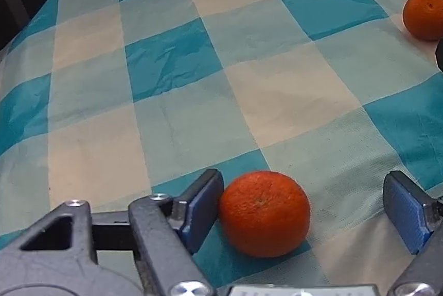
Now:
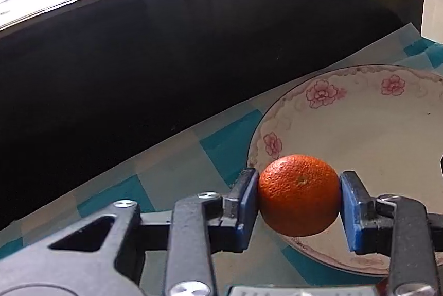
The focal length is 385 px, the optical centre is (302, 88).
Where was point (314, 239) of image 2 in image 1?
out of view
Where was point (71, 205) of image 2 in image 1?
out of view
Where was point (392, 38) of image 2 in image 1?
out of view
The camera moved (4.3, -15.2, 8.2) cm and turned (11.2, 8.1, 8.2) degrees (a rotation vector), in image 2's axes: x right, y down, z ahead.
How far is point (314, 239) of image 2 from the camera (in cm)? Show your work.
Match in image 1: out of view, so can't triangulate
Estimated depth ≈ 20.6 cm
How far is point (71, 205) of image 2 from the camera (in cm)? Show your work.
Match in image 1: out of view, so can't triangulate
Estimated depth ≈ 24.7 cm
